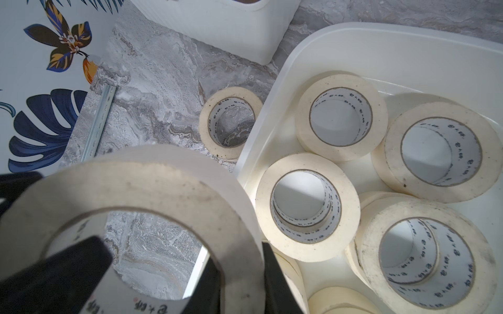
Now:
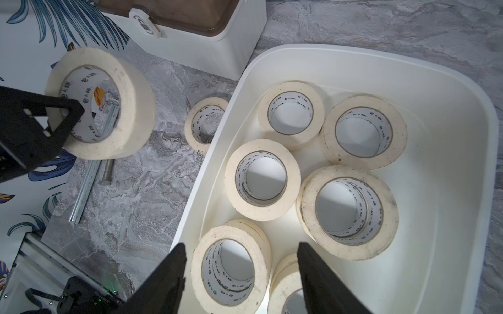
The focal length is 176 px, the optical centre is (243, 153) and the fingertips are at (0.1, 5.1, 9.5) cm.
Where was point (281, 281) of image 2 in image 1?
out of view
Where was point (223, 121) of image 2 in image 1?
[256, 126]
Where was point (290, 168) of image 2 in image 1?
[346, 197]
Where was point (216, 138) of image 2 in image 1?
[247, 149]
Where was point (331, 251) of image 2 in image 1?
[397, 311]
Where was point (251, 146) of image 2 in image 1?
[292, 163]
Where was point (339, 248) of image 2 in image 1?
[409, 309]
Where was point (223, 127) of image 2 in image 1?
[256, 135]
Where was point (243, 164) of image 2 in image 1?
[278, 182]
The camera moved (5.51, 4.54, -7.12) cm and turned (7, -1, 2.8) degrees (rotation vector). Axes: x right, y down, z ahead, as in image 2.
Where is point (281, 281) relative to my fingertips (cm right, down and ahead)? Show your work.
Match in image 1: out of view, so can't triangulate
Depth by eye ≈ 23.5 cm
Right of the camera ≈ 5.1 cm
Down from the camera ≈ 15.9 cm
From the fingertips = (right, down, depth) - fingertips = (5.1, 15.9, 23.5) - (0.1, 5.1, 9.5) = (5.0, 10.8, 14.0) cm
Between the fingers? no
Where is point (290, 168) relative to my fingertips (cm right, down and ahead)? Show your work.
Match in image 1: (346, 197)
Lens distortion: small
Corrected for the turn = (346, 197) rotated by (-7, 1, -2.8) degrees = (357, 216)
Parallax in x = 357 - 290 = 67 px
Pixels from centre = 357 - 243 = 114 px
Depth = (focal length * move right - pixels from centre * move ahead) / parallax = (176 * 5.51 - 114 * (-7.12)) / 67 = (969.76 - (-811.68)) / 67 = 1781.44 / 67 = 26.6 cm
Right of the camera ≈ 7.0 cm
Down from the camera ≈ 2.1 cm
From the fingertips = (right, down, depth) - fingertips = (7.0, 2.1, 26.6) - (0.1, 5.1, 9.5) = (6.9, -3.0, 17.1) cm
Between the fingers? no
